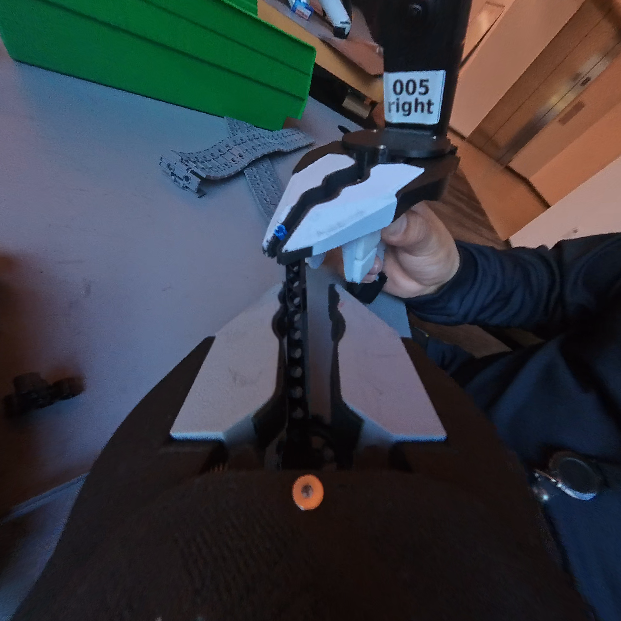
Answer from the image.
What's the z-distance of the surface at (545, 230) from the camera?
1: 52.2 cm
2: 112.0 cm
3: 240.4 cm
3
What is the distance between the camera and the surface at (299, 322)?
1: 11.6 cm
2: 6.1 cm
1
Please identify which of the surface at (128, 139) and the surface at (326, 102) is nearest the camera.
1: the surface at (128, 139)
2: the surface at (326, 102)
1
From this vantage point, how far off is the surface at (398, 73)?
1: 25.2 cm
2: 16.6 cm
2
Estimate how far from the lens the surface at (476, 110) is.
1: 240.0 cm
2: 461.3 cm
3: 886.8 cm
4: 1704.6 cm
2
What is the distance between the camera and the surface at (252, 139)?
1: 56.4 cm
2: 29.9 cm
2
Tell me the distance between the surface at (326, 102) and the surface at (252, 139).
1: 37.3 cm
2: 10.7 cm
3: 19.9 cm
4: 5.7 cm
1
